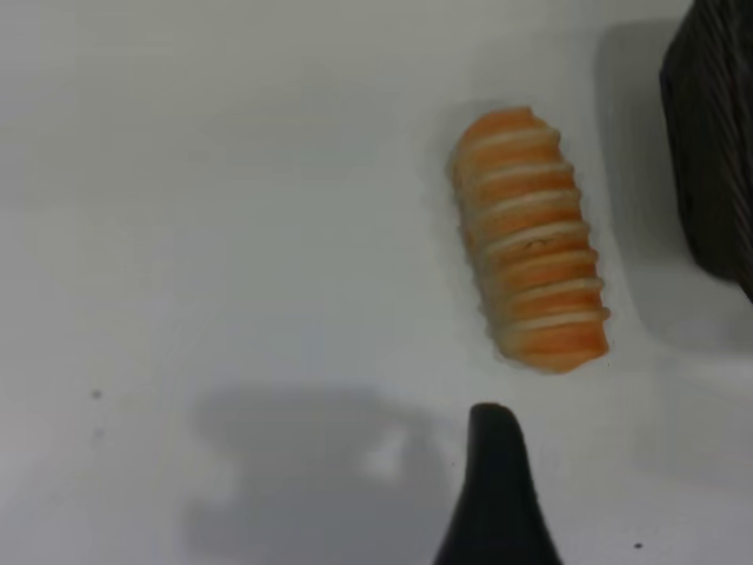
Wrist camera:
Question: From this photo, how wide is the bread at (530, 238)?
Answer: Roughly 6.2 centimetres

